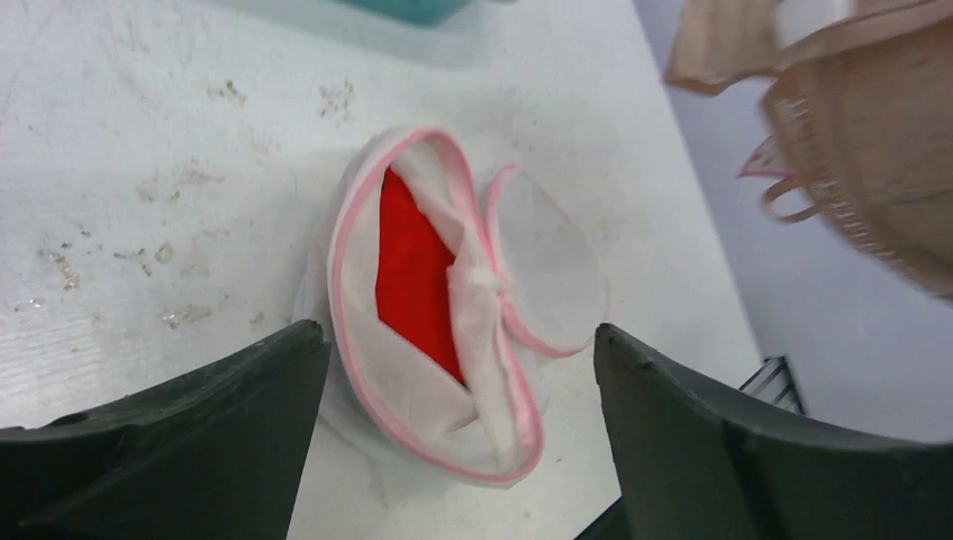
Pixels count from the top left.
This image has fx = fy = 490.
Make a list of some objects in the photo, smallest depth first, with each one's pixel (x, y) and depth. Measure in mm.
1. red cloth: [411, 285], 269 mm
2. white pink-trimmed bag: [527, 284], 400 mm

